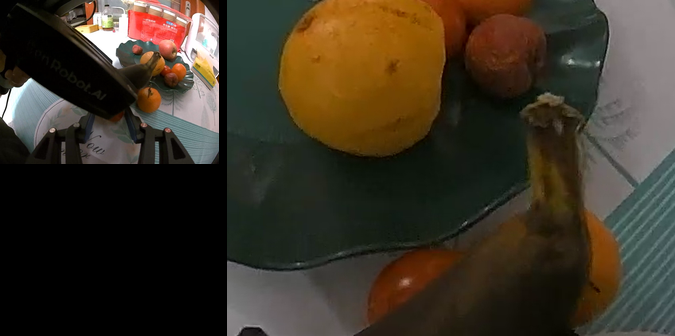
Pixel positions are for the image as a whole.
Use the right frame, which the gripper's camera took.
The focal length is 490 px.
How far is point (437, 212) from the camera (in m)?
0.152
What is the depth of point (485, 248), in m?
0.107
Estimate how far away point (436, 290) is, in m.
0.110
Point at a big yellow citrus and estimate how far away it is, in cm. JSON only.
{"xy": [361, 72], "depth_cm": 13.3}
